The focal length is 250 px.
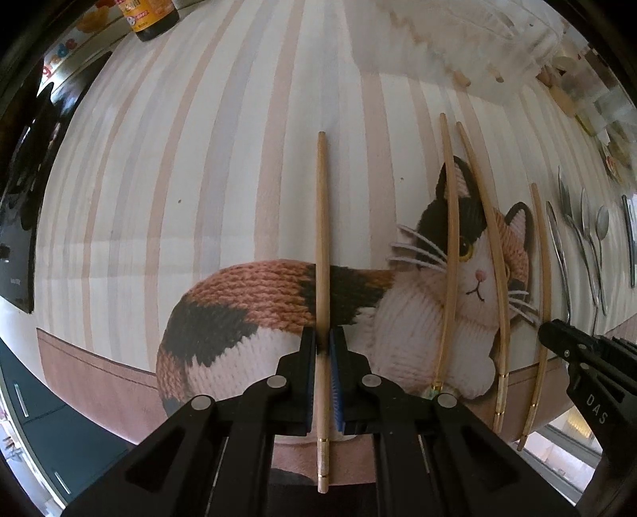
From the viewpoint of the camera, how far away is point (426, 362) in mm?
132

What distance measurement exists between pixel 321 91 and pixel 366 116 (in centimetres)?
3.9

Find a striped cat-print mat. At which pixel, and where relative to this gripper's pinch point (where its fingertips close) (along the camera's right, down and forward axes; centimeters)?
[238,158], offset (-5.2, -10.6, 0.7)

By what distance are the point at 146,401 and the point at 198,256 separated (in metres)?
0.119

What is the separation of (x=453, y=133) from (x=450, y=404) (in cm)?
17.4

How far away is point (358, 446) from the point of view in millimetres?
128

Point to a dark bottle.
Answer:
(151, 15)

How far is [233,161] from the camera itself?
13.8cm

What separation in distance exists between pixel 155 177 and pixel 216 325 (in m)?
0.114

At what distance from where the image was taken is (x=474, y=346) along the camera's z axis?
13.2 centimetres

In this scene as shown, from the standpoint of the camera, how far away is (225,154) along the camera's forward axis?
5.44 inches

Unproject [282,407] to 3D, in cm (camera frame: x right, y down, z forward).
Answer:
(-1.2, 4.2, 6.8)

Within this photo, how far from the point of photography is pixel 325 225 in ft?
0.438

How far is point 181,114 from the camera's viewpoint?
5.51 inches

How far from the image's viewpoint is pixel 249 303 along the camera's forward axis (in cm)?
13.3

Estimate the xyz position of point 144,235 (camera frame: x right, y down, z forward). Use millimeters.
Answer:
(-121, -25, 135)
